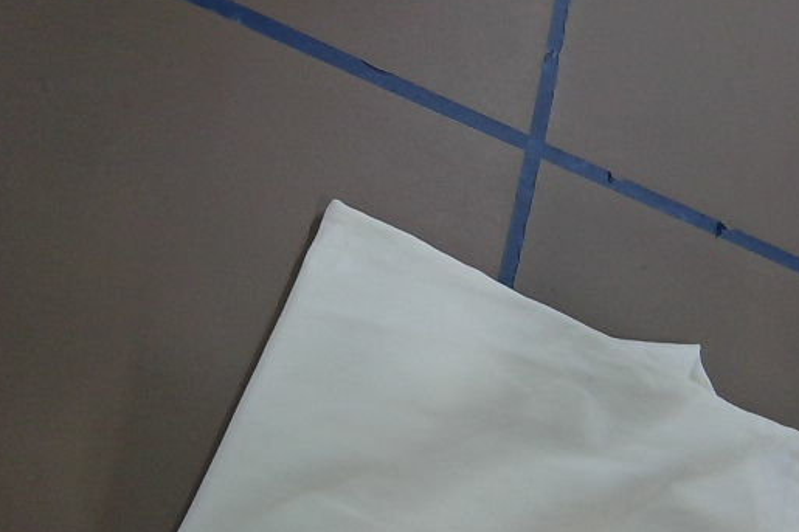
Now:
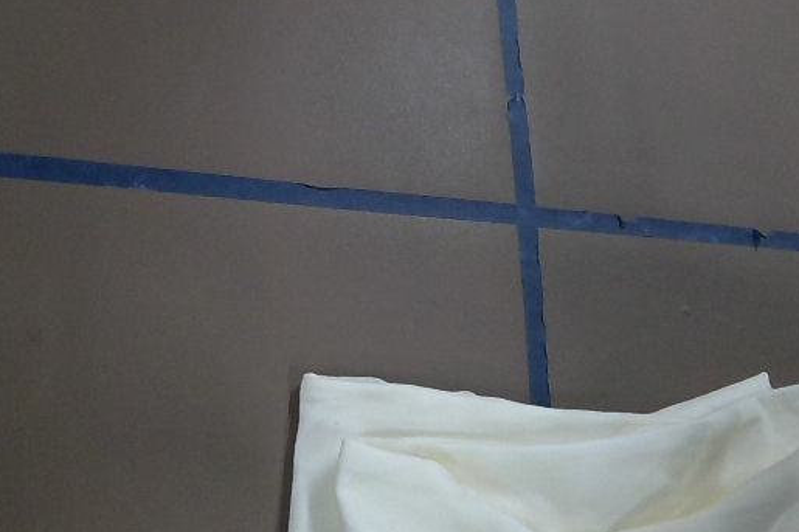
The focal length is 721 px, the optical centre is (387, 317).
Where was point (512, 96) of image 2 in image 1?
[550, 52]
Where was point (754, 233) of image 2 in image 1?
[719, 224]
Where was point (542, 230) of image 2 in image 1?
[544, 161]
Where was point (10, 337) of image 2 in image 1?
[106, 96]
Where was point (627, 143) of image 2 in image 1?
[633, 119]
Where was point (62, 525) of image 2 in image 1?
[107, 246]
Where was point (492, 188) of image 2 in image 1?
[513, 115]
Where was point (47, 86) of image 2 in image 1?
out of view
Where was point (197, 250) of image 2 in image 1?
[267, 82]
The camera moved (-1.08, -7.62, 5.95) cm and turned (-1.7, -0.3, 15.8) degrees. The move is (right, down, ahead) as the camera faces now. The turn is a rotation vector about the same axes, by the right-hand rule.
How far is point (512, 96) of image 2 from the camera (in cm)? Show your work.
Match in image 1: (550, 52)
Lens distortion: small
Corrected for the turn = (550, 52) rotated by (1.7, 0.3, -15.8) degrees = (474, -8)
Shift in y = -8 - 96 = -104 px
Pixels from centre = -8 - 317 = -325 px
Depth = (focal length · move down - pixels from centre · move ahead) / shift = (721 · (-7.62) - (-325) · 5.95) / (-104) = (-5494.02 - (-1933.75)) / (-104) = -3560.27 / (-104) = 34.2 cm
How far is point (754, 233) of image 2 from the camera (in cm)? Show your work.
Match in image 1: (719, 224)
Lens distortion: small
Corrected for the turn = (719, 224) rotated by (1.7, 0.3, -15.8) degrees = (684, 114)
Shift in y = 114 - 233 = -119 px
Pixels from centre = 114 - 317 = -203 px
Depth = (focal length · move down - pixels from centre · move ahead) / shift = (721 · (-7.62) - (-203) · 5.95) / (-119) = (-5494.02 - (-1207.85)) / (-119) = -4286.17 / (-119) = 36.0 cm
